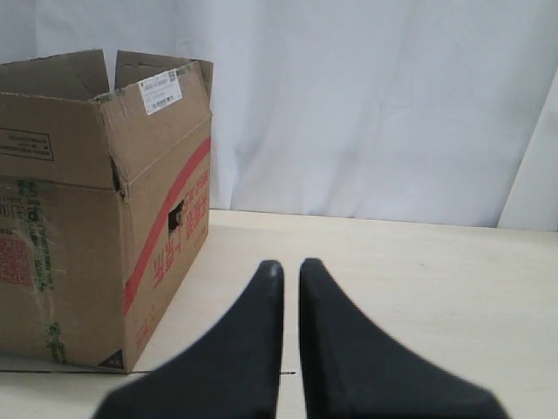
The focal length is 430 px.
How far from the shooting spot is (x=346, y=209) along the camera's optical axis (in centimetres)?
69.1

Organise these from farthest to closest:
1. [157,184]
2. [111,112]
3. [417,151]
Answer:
[417,151] > [157,184] > [111,112]

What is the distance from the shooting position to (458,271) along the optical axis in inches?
21.81

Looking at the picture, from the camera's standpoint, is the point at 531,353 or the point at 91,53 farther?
the point at 91,53

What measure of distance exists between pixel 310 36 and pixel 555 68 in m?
0.34

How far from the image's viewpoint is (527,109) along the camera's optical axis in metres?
0.62

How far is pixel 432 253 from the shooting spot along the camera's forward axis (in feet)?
1.96

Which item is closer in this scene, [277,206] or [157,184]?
[157,184]

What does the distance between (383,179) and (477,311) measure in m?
0.25

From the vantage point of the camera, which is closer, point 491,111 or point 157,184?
point 157,184

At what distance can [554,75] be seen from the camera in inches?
23.65

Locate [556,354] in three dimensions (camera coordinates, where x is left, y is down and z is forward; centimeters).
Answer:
(-26.8, 15.6, 41.6)

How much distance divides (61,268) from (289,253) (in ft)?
0.99

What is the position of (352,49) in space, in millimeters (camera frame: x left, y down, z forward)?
(-103, -196, 593)

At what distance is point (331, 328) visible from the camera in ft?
0.26

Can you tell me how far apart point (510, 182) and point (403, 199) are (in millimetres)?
162

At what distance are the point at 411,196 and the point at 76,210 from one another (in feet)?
1.69

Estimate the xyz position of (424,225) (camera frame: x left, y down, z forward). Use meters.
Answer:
(-0.231, 0.053, 0.683)

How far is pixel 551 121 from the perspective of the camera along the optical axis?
62.7 centimetres

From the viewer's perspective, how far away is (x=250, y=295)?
0.09 metres

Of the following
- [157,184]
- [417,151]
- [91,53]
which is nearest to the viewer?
[157,184]

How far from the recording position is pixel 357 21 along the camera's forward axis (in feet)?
1.90

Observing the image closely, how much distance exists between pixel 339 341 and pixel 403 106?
59.5 cm
